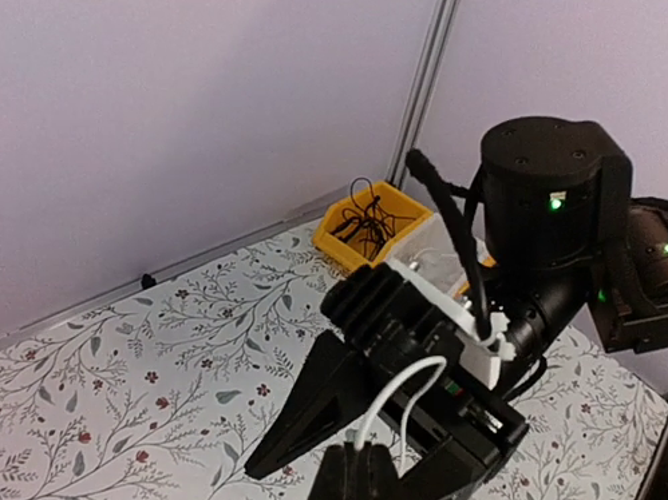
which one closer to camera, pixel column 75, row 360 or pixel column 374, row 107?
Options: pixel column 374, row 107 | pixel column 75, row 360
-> pixel column 75, row 360
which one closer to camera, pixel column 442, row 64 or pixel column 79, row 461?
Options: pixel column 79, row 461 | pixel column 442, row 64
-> pixel column 79, row 461
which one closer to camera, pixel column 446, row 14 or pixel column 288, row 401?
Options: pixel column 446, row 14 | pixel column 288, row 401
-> pixel column 288, row 401
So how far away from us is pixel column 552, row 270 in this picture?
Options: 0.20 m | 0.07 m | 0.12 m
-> 0.20 m
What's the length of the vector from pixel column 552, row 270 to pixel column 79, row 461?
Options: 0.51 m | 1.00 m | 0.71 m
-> 0.51 m
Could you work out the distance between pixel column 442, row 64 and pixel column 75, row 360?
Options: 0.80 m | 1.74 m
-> 0.80 m
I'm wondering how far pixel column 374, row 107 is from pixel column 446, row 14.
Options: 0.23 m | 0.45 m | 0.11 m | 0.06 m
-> 0.23 m
